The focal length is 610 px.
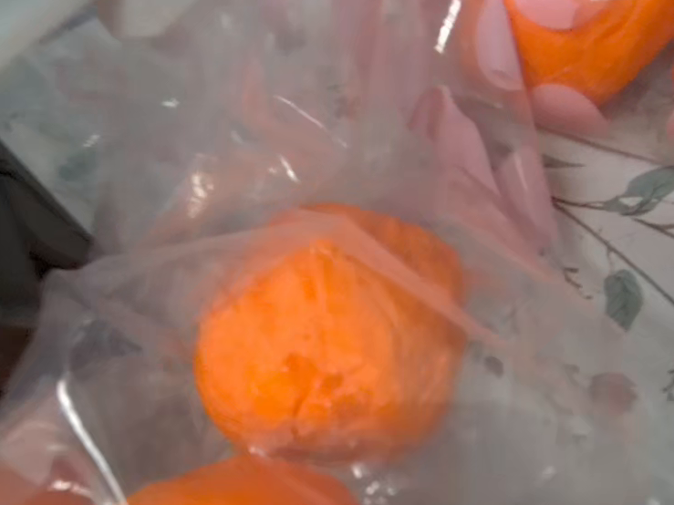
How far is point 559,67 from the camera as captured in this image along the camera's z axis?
0.620ft

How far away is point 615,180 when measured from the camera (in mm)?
212

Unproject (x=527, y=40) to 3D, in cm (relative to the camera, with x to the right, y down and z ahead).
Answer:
(5.0, -5.3, 18.8)

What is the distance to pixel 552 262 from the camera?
0.647 feet

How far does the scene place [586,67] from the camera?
187mm

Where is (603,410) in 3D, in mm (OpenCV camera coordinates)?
(70, 41, 172)

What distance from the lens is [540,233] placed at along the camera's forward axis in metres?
0.202

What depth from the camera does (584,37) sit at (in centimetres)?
18.2

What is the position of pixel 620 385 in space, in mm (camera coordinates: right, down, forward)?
(75, 35, 176)

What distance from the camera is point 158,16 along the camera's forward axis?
113 millimetres

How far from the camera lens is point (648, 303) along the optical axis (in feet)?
0.620

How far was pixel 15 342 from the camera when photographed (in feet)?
0.327
